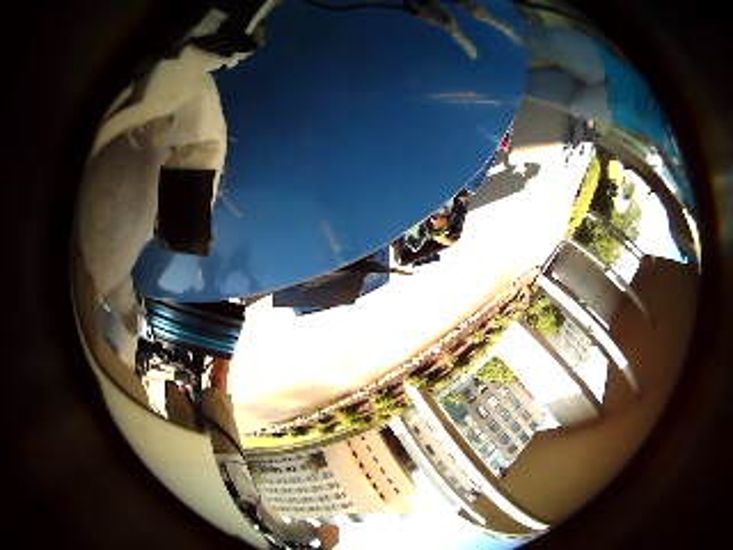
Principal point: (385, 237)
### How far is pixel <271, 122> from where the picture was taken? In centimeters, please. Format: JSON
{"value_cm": 12.1}

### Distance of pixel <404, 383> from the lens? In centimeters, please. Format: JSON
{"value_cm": 401.3}

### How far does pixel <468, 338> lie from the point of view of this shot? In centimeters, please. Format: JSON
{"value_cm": 434.5}

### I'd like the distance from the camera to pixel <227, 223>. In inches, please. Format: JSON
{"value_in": 5.9}

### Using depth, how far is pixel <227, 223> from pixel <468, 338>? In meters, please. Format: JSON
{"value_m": 5.520}

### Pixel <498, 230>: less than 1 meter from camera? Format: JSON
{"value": false}

